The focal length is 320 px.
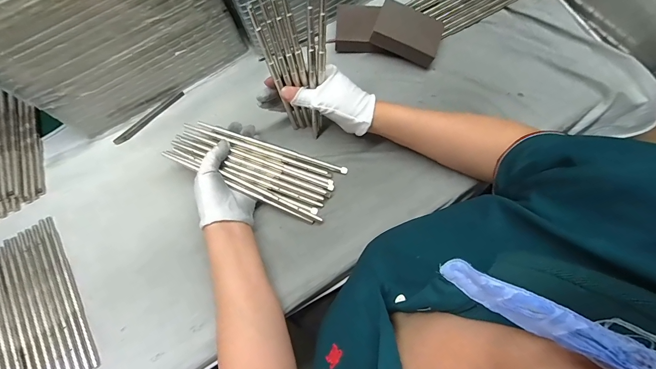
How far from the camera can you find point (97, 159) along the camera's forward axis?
0.478 meters

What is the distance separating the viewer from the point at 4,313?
1.326 ft

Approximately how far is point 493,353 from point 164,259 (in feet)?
1.264

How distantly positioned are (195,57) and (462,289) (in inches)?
18.69

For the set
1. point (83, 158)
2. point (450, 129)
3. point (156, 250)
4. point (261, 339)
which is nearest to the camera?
point (261, 339)

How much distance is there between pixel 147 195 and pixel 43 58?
0.639 feet

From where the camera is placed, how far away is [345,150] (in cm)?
45.8

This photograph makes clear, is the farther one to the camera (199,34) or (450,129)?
(199,34)

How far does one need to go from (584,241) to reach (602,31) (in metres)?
0.484

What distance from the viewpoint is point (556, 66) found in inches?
18.61

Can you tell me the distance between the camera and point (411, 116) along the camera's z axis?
397mm

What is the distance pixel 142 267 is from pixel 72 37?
28.8 centimetres

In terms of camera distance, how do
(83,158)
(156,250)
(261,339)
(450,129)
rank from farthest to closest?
(83,158), (156,250), (450,129), (261,339)

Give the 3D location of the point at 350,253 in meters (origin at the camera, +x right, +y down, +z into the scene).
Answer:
(0.030, 0.089, 0.420)

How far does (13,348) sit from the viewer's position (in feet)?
1.283

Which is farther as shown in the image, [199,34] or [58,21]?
[199,34]

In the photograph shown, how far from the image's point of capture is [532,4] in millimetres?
504

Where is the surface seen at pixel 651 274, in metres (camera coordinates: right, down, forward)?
(0.157, 0.043, 0.156)

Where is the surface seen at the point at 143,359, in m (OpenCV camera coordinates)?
(-0.222, 0.211, 0.389)

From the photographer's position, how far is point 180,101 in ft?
1.647

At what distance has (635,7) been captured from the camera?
436 mm

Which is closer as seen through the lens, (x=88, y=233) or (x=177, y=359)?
(x=177, y=359)

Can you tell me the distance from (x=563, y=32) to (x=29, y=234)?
81.4 cm
